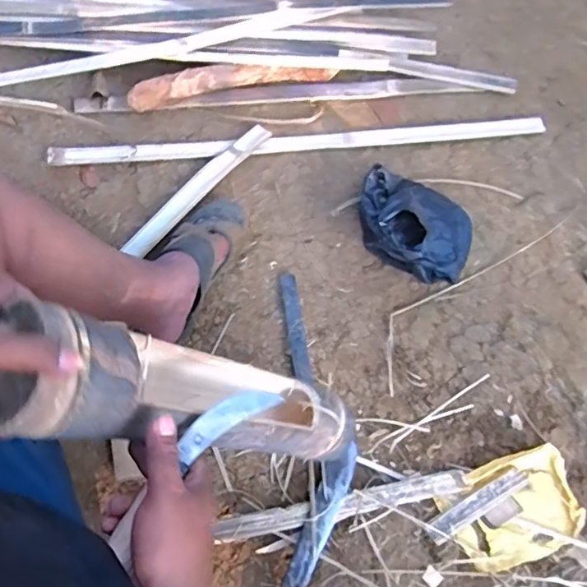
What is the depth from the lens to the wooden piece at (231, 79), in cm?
100.6
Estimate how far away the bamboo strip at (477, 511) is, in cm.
77.0
